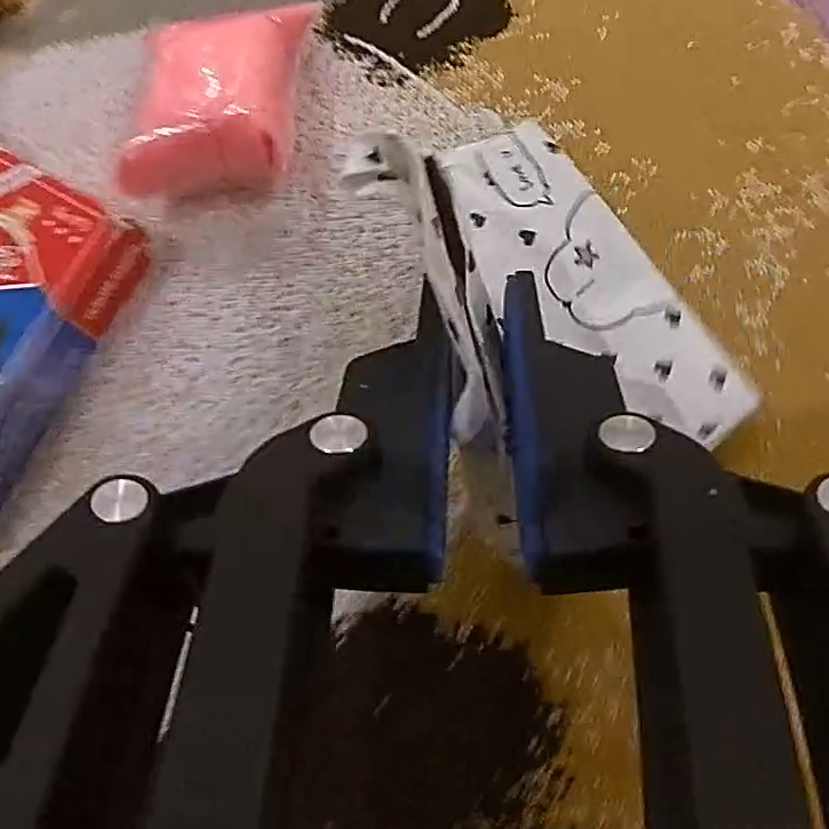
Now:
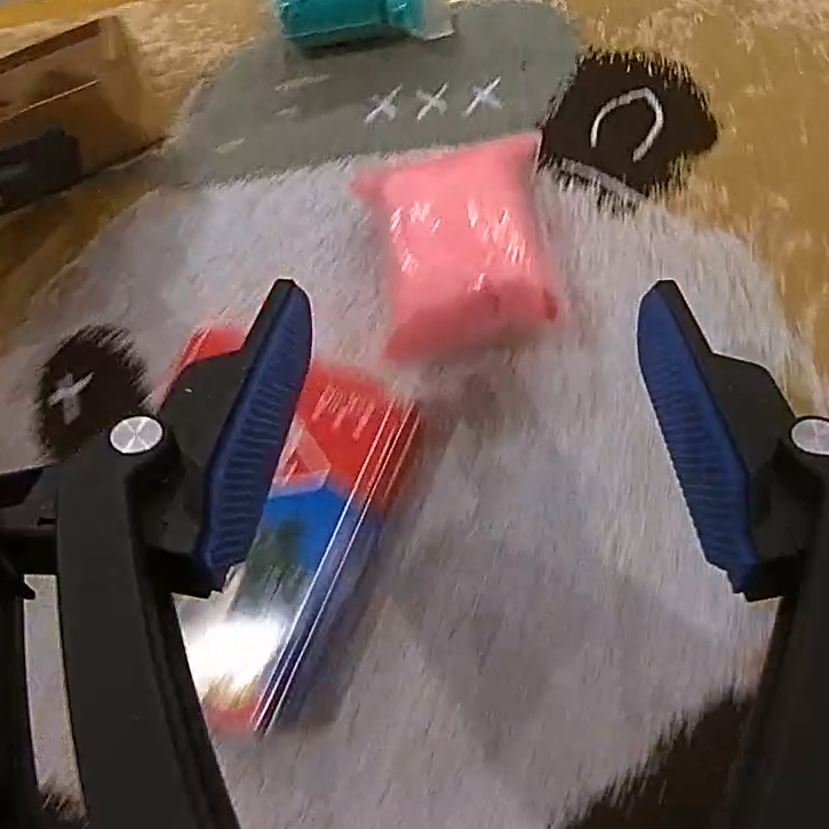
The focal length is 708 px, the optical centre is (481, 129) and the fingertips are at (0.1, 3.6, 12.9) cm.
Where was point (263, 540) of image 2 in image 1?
out of view
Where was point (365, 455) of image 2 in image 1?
[70, 268]
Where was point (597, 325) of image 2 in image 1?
[332, 181]
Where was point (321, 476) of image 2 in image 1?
[32, 284]
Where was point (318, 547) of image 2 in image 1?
[14, 349]
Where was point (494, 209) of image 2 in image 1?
[241, 60]
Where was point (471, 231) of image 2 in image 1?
[213, 74]
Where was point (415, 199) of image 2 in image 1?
[178, 46]
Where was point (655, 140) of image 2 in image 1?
[444, 22]
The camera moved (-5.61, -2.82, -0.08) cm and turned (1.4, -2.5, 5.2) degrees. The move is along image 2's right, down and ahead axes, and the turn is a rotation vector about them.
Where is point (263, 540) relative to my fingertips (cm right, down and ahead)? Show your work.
Same point in image 1: out of view, so can't triangulate
Estimated depth ≈ 12.6 cm
Right of the camera ≈ -4.6 cm
Down from the camera ≈ 8.7 cm
From the fingertips = (right, down, depth) − fingertips = (-4.6, 8.7, 12.6) − (0.1, 3.6, 12.9) = (-4.7, 5.1, -0.3) cm
Between the fingers? no
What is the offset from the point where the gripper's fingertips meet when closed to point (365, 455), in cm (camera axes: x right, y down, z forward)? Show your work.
Same point in image 1: (70, 268)
Lens distortion: too large to triangulate
Estimated depth ≈ 13.8 cm
Right of the camera ≈ -2.5 cm
Down from the camera ≈ 7.0 cm
From the fingertips = (right, down, depth) − fingertips = (-2.5, 7.0, 13.8) − (0.1, 3.6, 12.9) = (-2.6, 3.4, 0.9) cm
Between the fingers? no
